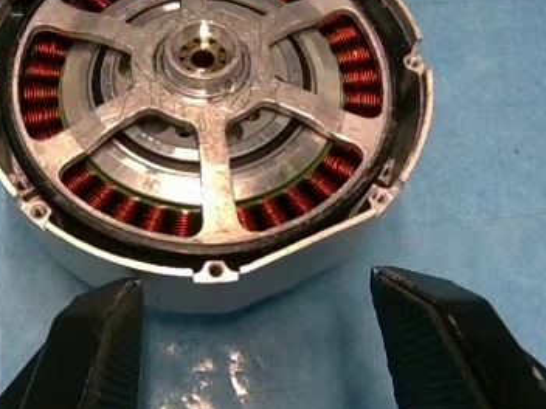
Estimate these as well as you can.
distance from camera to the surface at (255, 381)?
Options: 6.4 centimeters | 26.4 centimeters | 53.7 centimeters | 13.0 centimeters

13.0 centimeters

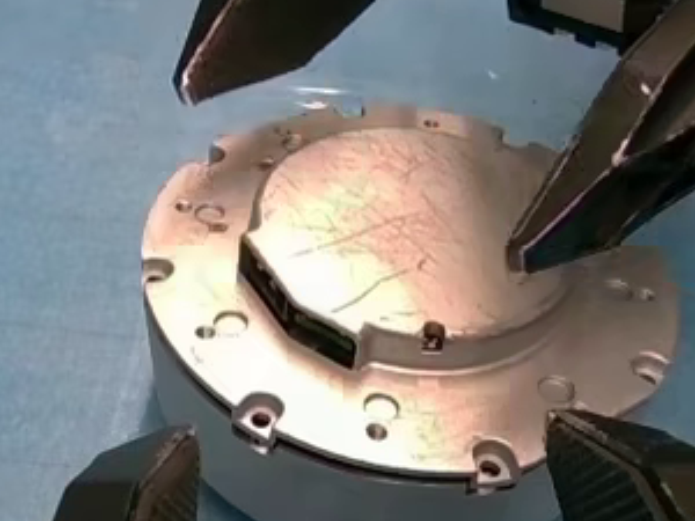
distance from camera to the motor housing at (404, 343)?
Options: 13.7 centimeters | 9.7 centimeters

13.7 centimeters

